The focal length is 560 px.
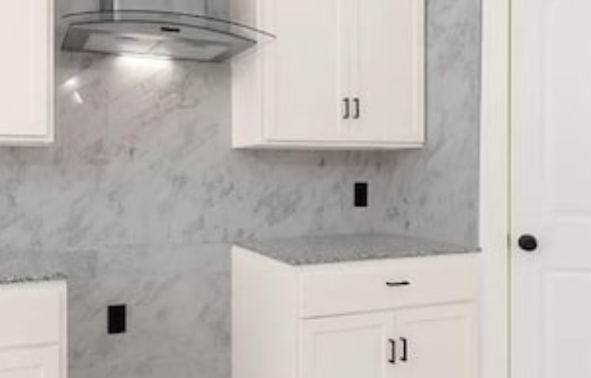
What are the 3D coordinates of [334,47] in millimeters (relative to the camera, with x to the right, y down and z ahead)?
(162, -640, 2571)

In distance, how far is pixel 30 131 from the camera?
1931mm

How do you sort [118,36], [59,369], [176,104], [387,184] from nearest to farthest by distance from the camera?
[59,369]
[118,36]
[176,104]
[387,184]

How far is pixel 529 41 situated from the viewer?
8.00 ft

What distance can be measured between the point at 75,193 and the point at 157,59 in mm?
705

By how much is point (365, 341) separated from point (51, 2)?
5.75 feet

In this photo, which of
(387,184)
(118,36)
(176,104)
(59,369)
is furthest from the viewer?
(387,184)

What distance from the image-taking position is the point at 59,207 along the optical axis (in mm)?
2310

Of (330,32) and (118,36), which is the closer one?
(118,36)

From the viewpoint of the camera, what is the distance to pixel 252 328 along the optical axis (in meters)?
2.49

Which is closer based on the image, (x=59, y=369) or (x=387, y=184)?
(x=59, y=369)

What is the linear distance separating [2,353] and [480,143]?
2.02 meters

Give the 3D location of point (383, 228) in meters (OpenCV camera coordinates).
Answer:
(0.44, 0.21, 3.06)

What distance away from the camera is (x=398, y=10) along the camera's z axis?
107 inches

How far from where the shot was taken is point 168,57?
2.49 metres

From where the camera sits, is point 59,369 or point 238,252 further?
point 238,252

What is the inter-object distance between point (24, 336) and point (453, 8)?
222 cm

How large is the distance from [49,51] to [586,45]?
6.79 feet

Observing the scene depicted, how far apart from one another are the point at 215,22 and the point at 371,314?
1315mm

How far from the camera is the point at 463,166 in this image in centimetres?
261

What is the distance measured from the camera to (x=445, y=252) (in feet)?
8.03

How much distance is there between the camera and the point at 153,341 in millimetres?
2526

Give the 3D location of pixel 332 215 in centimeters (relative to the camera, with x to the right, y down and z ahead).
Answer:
(17, 13, 296)
